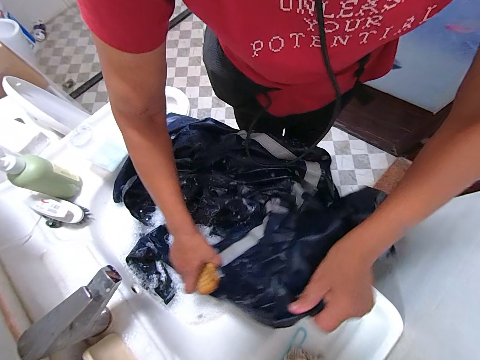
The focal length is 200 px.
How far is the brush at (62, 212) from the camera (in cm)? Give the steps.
Edge pixels: (24, 201), (90, 218)
Physical span across the line of sight ≈ 15.4 cm
Span in the image = sqrt((90 - 24)^2 + (218 - 201)^2) = 68 px
Depth = focal length * physical span / span in the image = 200 * 15.4 / 68 = 45.3 cm
